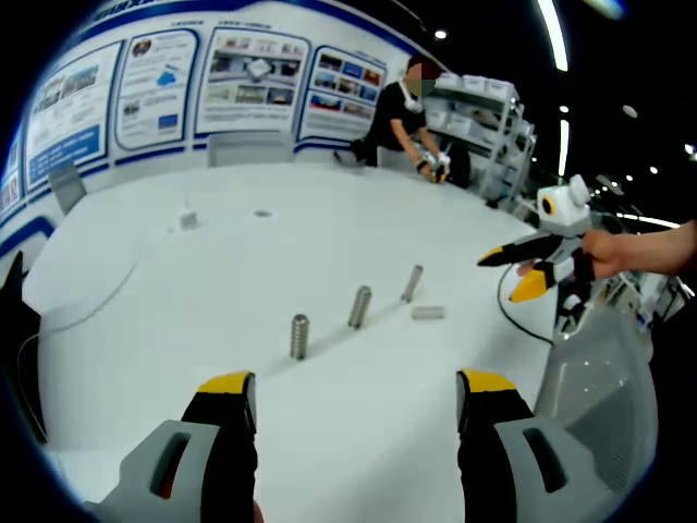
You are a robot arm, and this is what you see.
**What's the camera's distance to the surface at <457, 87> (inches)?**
It's 67.3 in away.

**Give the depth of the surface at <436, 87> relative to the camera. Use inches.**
It's about 75.0 in away.

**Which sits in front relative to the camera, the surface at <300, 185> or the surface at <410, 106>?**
The nearer one is the surface at <300, 185>.

